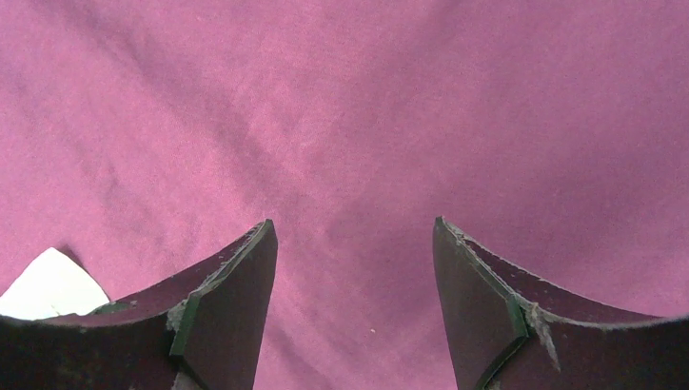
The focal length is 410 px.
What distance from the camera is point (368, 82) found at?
184 mm

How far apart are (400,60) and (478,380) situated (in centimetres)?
13.4

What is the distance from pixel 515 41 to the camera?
175 millimetres

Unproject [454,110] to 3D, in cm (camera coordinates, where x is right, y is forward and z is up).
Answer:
(5.0, 18.3, 3.8)

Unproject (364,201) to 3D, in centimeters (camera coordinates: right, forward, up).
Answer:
(0.9, 19.3, -0.3)

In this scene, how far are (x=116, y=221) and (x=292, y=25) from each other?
0.128 meters

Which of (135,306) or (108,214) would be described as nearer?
(135,306)

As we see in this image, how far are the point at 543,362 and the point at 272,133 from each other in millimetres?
155

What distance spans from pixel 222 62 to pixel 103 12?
0.197 ft

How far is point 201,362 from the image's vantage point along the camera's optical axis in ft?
0.259

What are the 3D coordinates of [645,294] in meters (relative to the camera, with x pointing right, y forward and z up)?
(0.142, 0.188, -0.047)

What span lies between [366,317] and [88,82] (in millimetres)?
174

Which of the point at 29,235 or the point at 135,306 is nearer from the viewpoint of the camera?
the point at 135,306

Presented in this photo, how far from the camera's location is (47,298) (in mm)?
214

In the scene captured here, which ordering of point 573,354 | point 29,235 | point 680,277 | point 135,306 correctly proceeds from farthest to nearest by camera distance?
point 29,235
point 680,277
point 135,306
point 573,354

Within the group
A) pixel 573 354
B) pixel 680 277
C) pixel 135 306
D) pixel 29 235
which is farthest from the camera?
pixel 29 235

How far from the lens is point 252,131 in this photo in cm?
19.3

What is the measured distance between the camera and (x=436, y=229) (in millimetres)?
146

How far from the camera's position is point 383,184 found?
191 mm

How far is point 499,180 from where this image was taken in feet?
0.610

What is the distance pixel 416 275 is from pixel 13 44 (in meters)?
0.220

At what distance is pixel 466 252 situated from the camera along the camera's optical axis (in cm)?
10.7

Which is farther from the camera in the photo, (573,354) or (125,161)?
(125,161)
